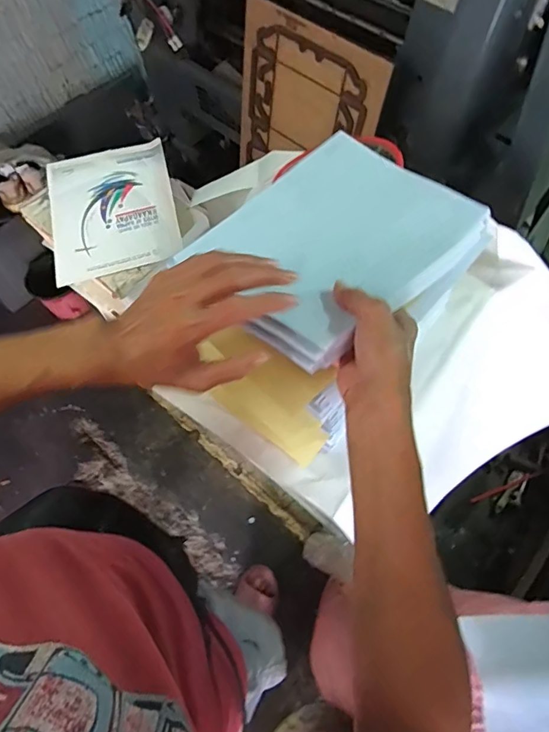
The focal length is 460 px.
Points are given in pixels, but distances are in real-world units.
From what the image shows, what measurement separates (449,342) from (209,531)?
1.08 m

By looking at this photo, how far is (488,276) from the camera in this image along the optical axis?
0.75 metres

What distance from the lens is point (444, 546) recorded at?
1.31 m

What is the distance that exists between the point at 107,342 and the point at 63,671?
21.8 centimetres

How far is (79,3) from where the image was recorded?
1734 mm

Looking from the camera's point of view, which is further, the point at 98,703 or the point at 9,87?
the point at 9,87

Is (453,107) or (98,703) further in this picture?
(453,107)

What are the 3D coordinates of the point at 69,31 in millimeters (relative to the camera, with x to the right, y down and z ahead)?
(-768, -1255, 1734)

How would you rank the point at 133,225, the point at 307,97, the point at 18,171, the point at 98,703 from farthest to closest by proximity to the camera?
the point at 18,171 → the point at 307,97 → the point at 133,225 → the point at 98,703

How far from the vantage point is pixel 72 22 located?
1.73 m

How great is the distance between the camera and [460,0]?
33.98 inches

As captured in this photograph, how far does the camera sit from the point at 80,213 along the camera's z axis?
89.0 centimetres

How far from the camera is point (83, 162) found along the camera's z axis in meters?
0.95

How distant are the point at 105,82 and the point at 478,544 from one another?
2190 mm

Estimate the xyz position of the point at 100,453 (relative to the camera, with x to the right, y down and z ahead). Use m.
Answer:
(-0.587, 0.295, 1.606)

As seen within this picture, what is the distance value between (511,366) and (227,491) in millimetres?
1024

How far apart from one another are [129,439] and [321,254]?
52.17 inches

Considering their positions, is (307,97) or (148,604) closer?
(148,604)

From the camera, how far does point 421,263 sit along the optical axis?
0.47 meters

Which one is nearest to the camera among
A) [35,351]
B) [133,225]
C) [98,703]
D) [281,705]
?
[98,703]

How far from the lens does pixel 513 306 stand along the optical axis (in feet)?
2.31

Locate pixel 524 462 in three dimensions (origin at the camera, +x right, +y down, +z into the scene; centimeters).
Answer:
(73.3, 28.3, 134.5)

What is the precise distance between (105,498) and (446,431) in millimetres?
514
